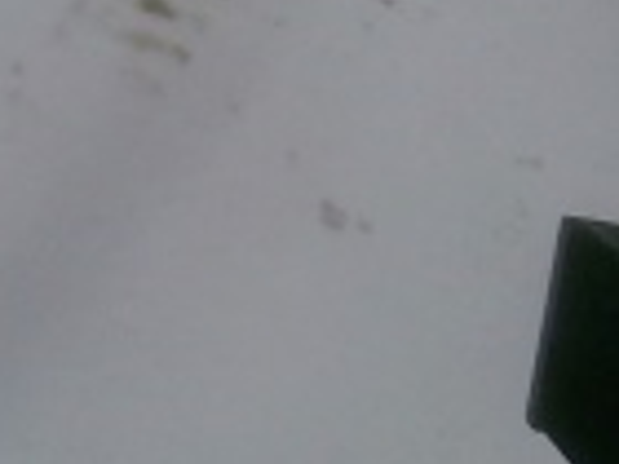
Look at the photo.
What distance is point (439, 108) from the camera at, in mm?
298
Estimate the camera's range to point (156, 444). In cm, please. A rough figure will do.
29
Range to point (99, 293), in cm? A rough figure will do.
28
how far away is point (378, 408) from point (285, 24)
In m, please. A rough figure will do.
0.12
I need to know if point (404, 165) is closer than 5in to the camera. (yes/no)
No
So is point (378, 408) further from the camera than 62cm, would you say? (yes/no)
No
